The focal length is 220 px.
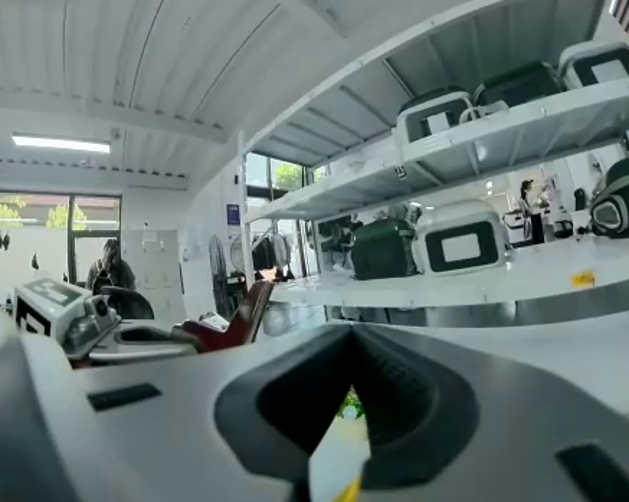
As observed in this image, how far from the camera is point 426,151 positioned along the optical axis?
1.645 feet

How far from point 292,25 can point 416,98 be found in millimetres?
1414

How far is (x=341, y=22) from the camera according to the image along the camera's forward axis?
3.669 feet

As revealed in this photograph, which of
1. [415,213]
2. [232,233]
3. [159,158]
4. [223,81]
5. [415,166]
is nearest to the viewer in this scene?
[415,166]

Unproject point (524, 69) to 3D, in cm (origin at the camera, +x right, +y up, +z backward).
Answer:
(63.6, 54.5, -32.7)

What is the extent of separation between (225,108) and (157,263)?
251.5 cm

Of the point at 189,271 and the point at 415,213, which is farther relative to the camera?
the point at 189,271

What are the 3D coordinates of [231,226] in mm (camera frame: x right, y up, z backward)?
(-1772, 482, -4529)

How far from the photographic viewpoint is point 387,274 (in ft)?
2.85

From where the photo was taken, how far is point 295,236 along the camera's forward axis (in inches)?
227.97

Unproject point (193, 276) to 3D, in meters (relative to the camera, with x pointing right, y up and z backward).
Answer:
(-2.055, -0.477, -3.592)

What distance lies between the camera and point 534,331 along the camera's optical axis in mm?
694

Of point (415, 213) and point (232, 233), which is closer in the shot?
point (415, 213)

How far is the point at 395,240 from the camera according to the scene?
826mm

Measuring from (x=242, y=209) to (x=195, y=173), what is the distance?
10.247 ft

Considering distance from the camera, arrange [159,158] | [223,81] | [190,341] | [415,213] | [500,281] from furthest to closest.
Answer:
[159,158], [415,213], [223,81], [500,281], [190,341]

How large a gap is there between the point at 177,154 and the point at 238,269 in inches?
91.95

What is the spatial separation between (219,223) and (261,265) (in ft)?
4.09

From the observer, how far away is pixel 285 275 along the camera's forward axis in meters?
5.36

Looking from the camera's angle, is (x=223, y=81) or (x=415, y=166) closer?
(x=415, y=166)

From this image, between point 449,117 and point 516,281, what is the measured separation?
1.855ft

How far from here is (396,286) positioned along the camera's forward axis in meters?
0.69

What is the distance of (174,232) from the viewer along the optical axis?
11.353 ft
